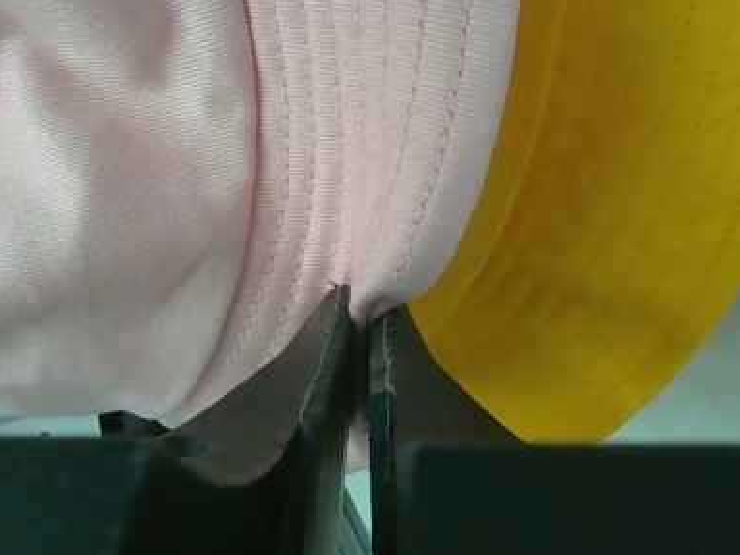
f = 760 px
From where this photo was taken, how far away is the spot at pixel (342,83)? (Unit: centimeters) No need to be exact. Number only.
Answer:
13
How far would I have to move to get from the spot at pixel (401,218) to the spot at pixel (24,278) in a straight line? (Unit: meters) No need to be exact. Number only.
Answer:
0.07
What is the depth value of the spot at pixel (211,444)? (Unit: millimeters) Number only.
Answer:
76
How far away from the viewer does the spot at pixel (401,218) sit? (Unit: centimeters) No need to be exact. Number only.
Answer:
12
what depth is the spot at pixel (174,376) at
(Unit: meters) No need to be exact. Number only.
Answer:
0.16
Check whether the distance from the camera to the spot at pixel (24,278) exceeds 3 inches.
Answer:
Yes
